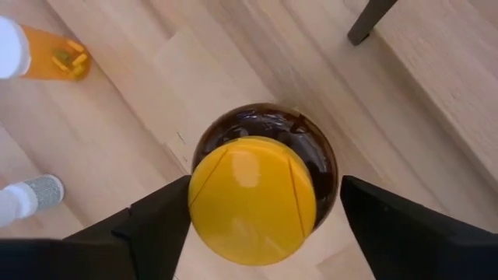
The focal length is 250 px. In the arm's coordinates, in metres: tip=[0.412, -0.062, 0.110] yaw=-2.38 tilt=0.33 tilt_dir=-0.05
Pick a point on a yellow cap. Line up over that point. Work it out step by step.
Yellow cap: pixel (253, 203)
Going straight down, the gripper lands at: (272, 184)
Offset right in the image ~ -0.003 m
Offset up in the image ~ 0.001 m
Image right, in the arm's axes = (cos(yaw), sin(yaw)) = (cos(-2.38), sin(-2.38)) = (-0.724, -0.690)
Image up, in the arm's axes = (-sin(yaw), cos(yaw)) = (0.690, -0.724)
Move = offset right * image right + offset up * image up = -0.003 * (-0.724, -0.690) + 0.001 * (0.690, -0.724) = (0.003, 0.001) m
Goal = tip + move = (0.412, -0.062) + (0.003, 0.001) = (0.415, -0.061) m
Length of the move = sqrt(0.003**2 + 0.001**2) = 0.003 m
Lined up to begin with (within 0.02 m)? 0.003 < 0.02, so yes
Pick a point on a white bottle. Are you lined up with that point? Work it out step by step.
White bottle: pixel (33, 194)
Going straight down, the gripper lands at: (272, 184)
Offset right in the image ~ -0.244 m
Offset up in the image ~ -0.050 m
Image right, in the arm's axes = (cos(yaw), sin(yaw)) = (cos(-2.38), sin(-2.38)) = (-0.724, -0.690)
Image up, in the arm's axes = (-sin(yaw), cos(yaw)) = (0.690, -0.724)
Move = offset right * image right + offset up * image up = -0.244 * (-0.724, -0.690) + (-0.050) * (0.690, -0.724) = (0.142, 0.205) m
Goal = tip + move = (0.412, -0.062) + (0.142, 0.205) = (0.554, 0.143) m
Length of the move = sqrt(0.142**2 + 0.205**2) = 0.249 m
Lined up (within 0.02 m)? 0.249 >= 0.02, so no
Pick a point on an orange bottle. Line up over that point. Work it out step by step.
Orange bottle: pixel (42, 55)
Going straight down, the gripper lands at: (272, 184)
Offset right in the image ~ -0.191 m
Offset up in the image ~ 0.075 m
Image right, in the arm's axes = (cos(yaw), sin(yaw)) = (cos(-2.38), sin(-2.38)) = (-0.724, -0.690)
Image up, in the arm's axes = (-sin(yaw), cos(yaw)) = (0.690, -0.724)
Move = offset right * image right + offset up * image up = -0.191 * (-0.724, -0.690) + 0.075 * (0.690, -0.724) = (0.190, 0.077) m
Goal = tip + move = (0.412, -0.062) + (0.190, 0.077) = (0.602, 0.015) m
Length of the move = sqrt(0.190**2 + 0.077**2) = 0.205 m
Lined up to begin with (within 0.02 m)? 0.205 >= 0.02, so no
